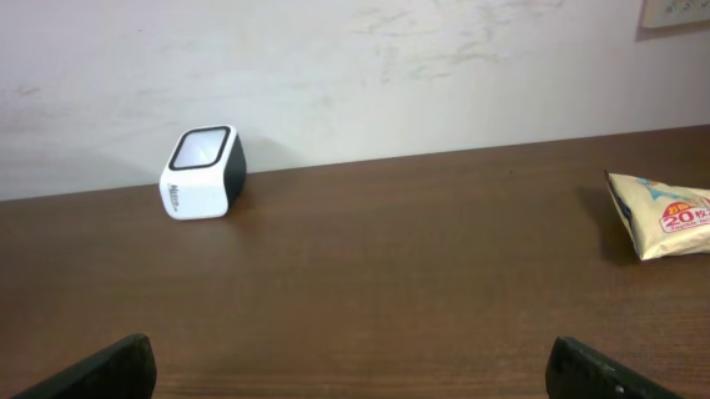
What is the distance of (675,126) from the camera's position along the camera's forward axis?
576mm

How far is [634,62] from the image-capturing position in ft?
1.769

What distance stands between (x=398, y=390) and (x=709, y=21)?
1.941ft

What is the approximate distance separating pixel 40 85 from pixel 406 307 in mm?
638

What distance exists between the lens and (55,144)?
64.8 centimetres

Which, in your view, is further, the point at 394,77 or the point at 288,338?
the point at 394,77

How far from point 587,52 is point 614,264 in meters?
0.321

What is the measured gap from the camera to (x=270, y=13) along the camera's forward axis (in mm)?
536

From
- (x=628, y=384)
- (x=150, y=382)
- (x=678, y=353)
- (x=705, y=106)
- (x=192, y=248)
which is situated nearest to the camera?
(x=628, y=384)

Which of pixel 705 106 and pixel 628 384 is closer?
pixel 628 384

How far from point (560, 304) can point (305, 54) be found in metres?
0.437

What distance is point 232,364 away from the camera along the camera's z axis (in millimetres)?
312

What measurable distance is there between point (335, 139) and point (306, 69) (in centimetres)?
10.9

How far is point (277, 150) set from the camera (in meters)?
0.631

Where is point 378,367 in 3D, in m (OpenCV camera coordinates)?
(0.017, 0.122, 0.291)

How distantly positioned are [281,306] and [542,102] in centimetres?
45.3

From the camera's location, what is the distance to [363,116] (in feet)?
1.957

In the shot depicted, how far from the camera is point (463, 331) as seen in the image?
1.015ft

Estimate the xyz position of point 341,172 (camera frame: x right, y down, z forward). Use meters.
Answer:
(-0.020, -0.039, 0.600)

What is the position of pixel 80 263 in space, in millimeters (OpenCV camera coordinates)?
(-332, 78, 479)

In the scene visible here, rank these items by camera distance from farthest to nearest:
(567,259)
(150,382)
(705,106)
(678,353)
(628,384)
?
(705,106), (567,259), (678,353), (150,382), (628,384)

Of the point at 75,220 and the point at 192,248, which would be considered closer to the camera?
the point at 192,248

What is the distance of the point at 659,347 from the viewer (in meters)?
0.274
